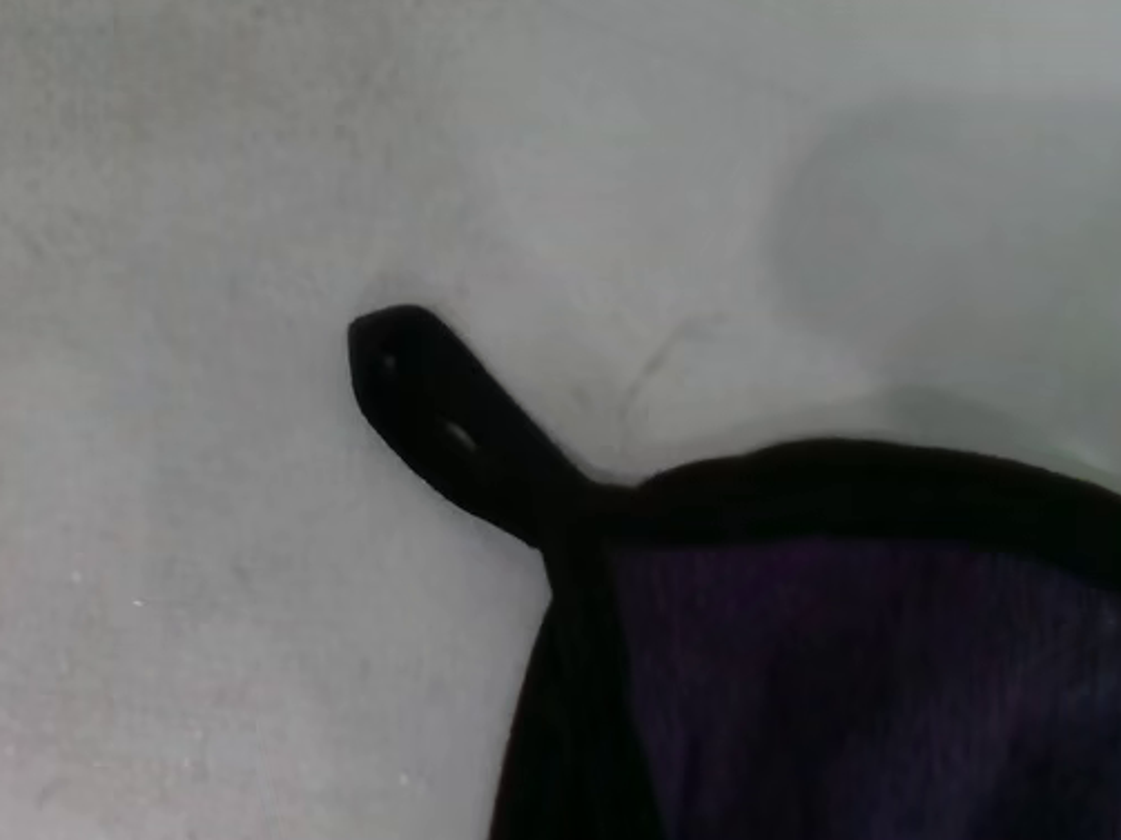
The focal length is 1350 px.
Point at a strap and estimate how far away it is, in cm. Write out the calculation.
Pixel: (424, 391)
Endpoints: (357, 320), (555, 531)
Size in pixels = sqrt((555 - 357)^2 + (531 - 320)^2) = 289 px
Actual size ≈ 4.2 cm
Depth = focal length * actual size / size in pixels = 1350 * 4.2 / 289 = 19.6 cm
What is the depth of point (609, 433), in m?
0.197
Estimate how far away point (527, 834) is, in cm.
18.7
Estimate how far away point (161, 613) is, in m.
0.188
